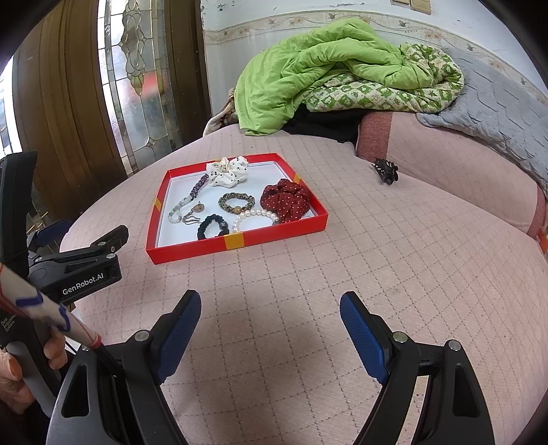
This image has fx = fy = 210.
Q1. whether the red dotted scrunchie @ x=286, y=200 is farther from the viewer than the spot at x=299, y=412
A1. yes

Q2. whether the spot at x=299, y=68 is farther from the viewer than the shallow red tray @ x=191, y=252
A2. yes

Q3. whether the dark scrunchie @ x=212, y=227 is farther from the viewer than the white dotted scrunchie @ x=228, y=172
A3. no

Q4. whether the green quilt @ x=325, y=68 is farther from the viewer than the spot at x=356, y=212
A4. yes

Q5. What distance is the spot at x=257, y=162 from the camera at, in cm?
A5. Around 48.2 centimeters.

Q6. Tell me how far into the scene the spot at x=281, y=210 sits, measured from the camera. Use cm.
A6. Around 31.4 centimeters.

